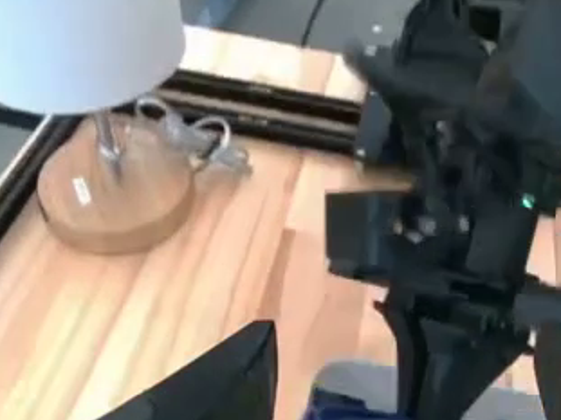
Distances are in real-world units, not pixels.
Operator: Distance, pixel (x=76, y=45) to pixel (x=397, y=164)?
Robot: Just about 35.7 cm.
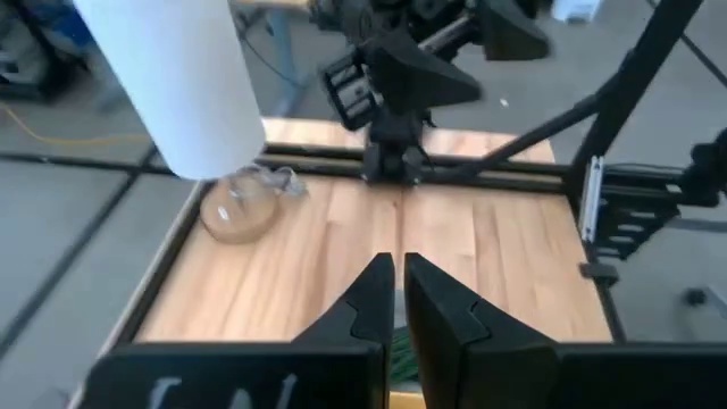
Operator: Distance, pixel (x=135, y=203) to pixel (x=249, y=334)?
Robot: Just about 163.8 cm.
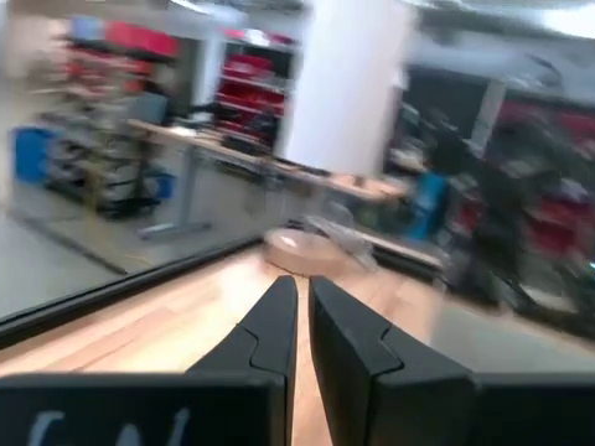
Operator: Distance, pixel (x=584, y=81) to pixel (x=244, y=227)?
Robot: Just about 364.4 cm.
